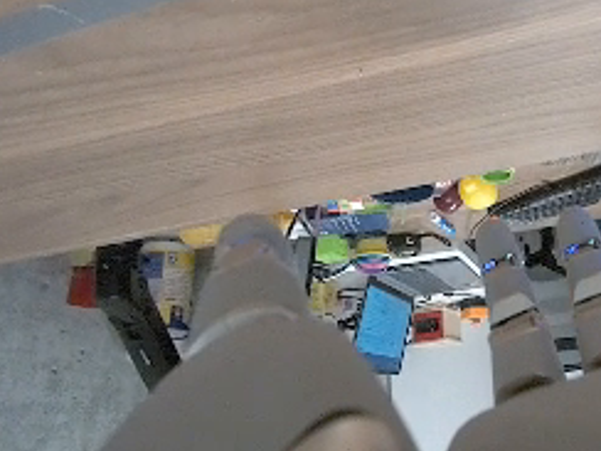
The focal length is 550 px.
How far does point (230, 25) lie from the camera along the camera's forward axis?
29.1 cm

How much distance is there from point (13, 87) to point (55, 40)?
56 mm

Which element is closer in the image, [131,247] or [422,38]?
[422,38]

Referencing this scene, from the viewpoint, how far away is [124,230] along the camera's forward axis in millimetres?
583

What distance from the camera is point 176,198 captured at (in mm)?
503

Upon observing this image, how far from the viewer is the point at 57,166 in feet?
1.48

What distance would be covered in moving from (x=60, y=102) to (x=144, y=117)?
0.04 m

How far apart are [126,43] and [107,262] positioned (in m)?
0.48

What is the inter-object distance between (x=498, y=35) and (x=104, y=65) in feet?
0.68

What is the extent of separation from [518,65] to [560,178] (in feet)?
2.03

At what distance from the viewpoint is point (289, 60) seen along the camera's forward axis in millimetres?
313

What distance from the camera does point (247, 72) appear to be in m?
0.33

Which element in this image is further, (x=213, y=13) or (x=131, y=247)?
(x=131, y=247)

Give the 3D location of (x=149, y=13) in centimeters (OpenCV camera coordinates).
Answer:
(-6.5, -9.1, 28.9)

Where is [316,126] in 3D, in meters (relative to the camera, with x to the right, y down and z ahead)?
(0.014, -0.060, 0.379)

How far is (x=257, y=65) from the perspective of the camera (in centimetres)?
31.8

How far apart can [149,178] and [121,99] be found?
110 mm

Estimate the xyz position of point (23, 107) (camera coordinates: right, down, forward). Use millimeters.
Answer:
(-148, -62, 378)

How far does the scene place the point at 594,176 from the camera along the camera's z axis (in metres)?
0.80

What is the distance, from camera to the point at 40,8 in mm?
294
